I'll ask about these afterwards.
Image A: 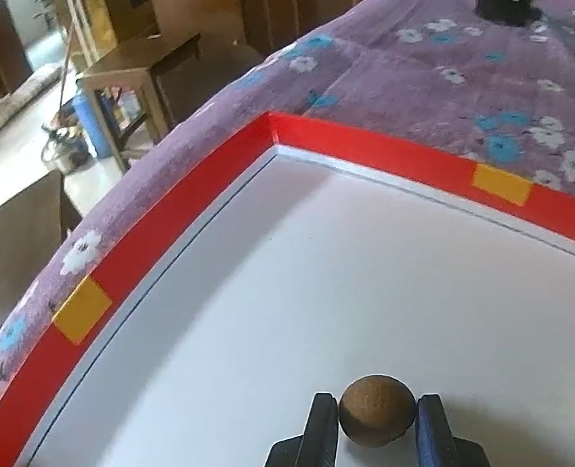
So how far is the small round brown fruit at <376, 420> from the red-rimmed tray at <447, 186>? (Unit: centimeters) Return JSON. {"result_cm": 11.7}
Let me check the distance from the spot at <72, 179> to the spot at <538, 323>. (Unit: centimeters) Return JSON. {"result_cm": 184.5}
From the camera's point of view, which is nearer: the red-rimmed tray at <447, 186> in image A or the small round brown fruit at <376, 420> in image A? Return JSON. {"result": "small round brown fruit"}
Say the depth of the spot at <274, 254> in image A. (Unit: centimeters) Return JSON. {"result_cm": 17.9}
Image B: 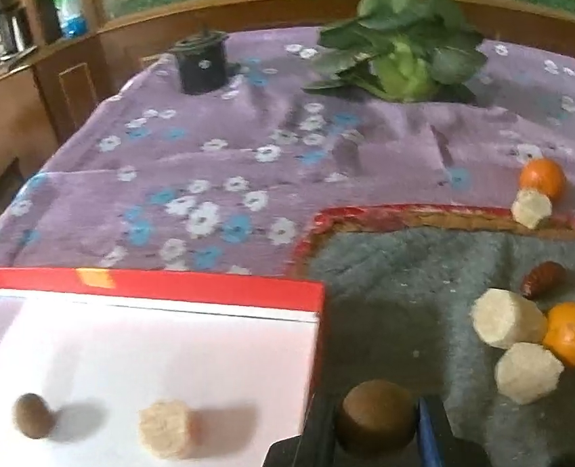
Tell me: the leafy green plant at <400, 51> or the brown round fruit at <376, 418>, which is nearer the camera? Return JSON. {"result": "brown round fruit"}
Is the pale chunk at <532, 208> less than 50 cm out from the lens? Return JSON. {"result": true}
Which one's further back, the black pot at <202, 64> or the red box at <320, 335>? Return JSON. {"result": "black pot"}
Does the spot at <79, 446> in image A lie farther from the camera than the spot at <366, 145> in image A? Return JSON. {"result": false}
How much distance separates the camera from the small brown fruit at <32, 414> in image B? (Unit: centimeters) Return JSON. {"result_cm": 16.0}
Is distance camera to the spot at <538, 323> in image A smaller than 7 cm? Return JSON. {"result": false}
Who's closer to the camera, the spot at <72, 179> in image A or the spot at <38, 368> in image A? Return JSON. {"result": "spot at <38, 368> in image A"}
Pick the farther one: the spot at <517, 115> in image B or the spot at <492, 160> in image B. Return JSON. {"result": "spot at <517, 115> in image B"}
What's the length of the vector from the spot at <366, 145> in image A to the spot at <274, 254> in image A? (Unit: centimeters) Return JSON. {"result_cm": 6.8}
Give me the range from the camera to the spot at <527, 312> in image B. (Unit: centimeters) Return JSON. {"result_cm": 16.2}
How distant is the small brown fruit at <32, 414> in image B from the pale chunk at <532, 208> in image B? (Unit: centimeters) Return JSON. {"result_cm": 29.9}
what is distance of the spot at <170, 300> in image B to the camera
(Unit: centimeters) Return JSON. {"result_cm": 21.6}
